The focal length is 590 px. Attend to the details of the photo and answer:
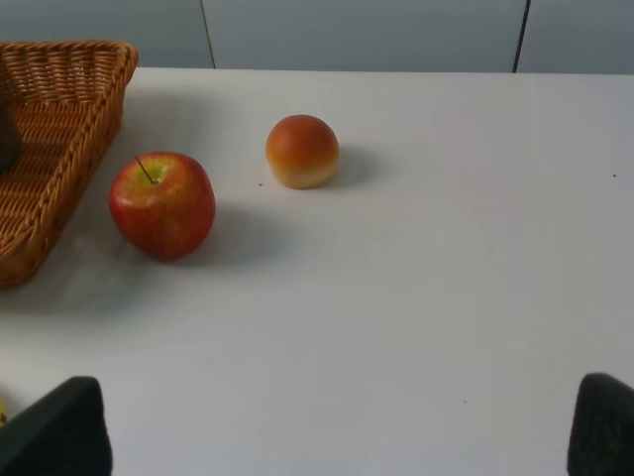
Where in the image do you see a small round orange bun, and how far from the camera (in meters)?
[303, 151], 0.516 meters

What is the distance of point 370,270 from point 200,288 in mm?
135

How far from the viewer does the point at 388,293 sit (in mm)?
457

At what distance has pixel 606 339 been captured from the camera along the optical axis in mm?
420

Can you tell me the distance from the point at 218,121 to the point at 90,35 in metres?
0.347

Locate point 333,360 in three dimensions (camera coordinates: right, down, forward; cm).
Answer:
(1.3, 8.3, 42.0)

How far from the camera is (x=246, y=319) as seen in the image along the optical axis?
447 mm

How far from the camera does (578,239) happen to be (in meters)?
0.484

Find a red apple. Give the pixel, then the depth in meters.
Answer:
[163, 204], 0.445 meters

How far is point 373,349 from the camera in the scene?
0.424 meters

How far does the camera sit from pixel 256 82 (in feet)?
2.176

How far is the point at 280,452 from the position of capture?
1.237ft

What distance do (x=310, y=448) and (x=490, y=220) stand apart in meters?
0.246

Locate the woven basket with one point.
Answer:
[60, 139]

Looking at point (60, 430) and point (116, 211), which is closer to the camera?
point (60, 430)

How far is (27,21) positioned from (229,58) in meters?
0.283

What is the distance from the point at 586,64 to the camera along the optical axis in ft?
2.523

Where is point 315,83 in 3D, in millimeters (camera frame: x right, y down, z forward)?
(1, -174, 656)

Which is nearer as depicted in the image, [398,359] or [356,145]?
[398,359]

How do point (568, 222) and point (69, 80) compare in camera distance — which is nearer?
point (568, 222)
